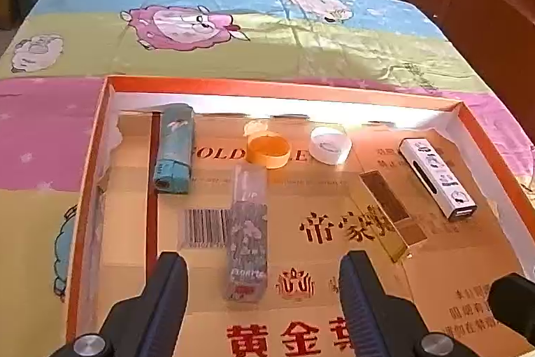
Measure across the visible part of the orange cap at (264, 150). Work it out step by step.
Physical span ≈ 2.9 cm
Edge pixels: (247, 148), (289, 153)
Span in pixels = √((289 - 247)² + (153 - 148)²) = 42 px
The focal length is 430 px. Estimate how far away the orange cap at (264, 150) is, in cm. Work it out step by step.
Distance = focal length × physical span / span in pixels = 430 × 2.9 / 42 = 29.7 cm
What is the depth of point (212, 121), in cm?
31.7
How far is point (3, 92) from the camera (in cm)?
30.1
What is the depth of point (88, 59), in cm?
35.7
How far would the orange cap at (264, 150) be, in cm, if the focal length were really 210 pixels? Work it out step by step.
Distance = focal length × physical span / span in pixels = 210 × 2.9 / 42 = 14.5 cm
